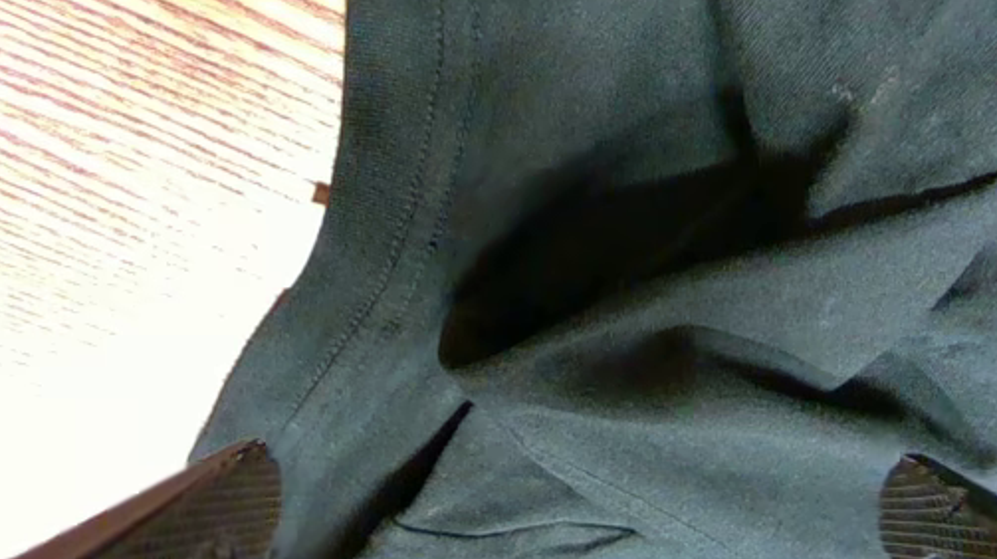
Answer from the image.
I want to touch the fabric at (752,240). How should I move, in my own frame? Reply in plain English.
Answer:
To get to the fabric: 1.6 inches to the right, 0.3 inches up and 2.6 inches forward.
